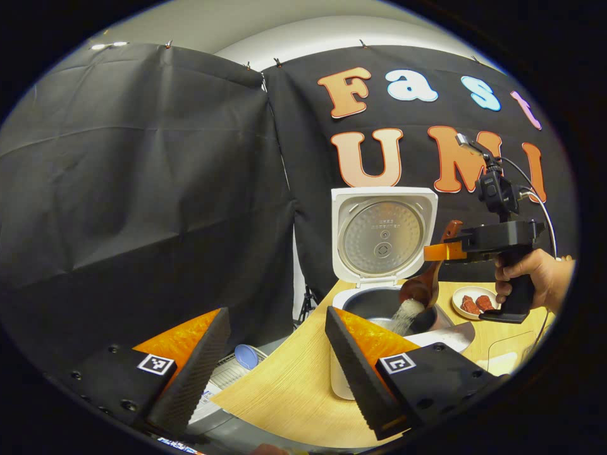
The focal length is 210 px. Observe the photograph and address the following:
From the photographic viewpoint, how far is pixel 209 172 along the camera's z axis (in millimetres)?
629

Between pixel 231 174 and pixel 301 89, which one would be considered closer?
pixel 231 174

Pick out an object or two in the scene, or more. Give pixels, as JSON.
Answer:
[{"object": "white rice cooker", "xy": [341, 379]}, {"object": "wooden spoon", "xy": [427, 284]}]

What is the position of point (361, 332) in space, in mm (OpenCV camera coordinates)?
(38, 72, 106)

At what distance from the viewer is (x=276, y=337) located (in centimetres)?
113.2

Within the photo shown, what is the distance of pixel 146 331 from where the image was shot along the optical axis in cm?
42.0

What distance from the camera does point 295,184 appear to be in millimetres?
1057

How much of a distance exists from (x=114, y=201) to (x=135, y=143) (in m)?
0.208

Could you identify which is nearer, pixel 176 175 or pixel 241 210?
pixel 176 175

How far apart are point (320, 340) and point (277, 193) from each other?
2.568 feet

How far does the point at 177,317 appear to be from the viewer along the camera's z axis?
0.527 m

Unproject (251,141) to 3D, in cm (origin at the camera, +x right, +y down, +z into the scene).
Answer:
(-22.3, -44.8, 82.8)

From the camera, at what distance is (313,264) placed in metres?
1.157

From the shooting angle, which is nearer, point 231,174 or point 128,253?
point 128,253

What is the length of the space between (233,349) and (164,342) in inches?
44.78

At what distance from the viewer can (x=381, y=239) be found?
435 millimetres

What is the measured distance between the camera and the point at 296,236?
3.758 ft

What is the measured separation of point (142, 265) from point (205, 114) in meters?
0.670
